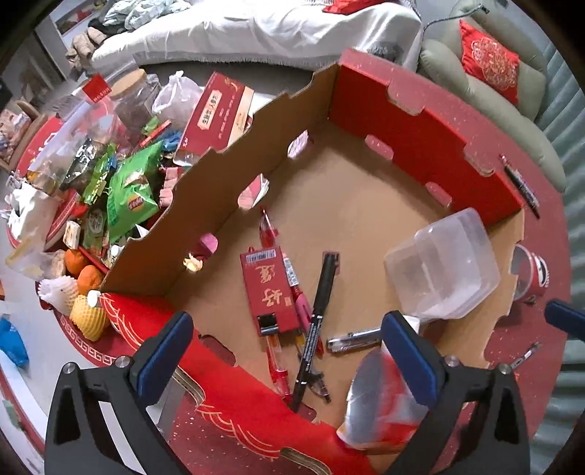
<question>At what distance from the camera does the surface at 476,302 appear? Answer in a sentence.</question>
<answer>The distance from the camera to the surface at 476,302 is 11.6 cm.</answer>
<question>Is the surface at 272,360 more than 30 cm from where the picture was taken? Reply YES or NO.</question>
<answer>NO</answer>
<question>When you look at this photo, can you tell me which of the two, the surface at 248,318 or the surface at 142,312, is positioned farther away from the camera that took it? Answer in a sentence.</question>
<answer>Between the surface at 142,312 and the surface at 248,318, the one that lies farther from the camera is the surface at 248,318.</answer>
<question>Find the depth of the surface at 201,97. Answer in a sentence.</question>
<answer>From the lens, the surface at 201,97 is about 38.1 cm away.</answer>
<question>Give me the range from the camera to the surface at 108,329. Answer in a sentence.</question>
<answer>The surface at 108,329 appears at a camera distance of 34.0 cm.</answer>
